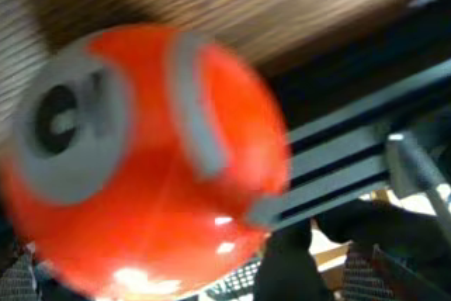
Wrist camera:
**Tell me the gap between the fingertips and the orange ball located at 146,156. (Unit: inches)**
1.4 inches

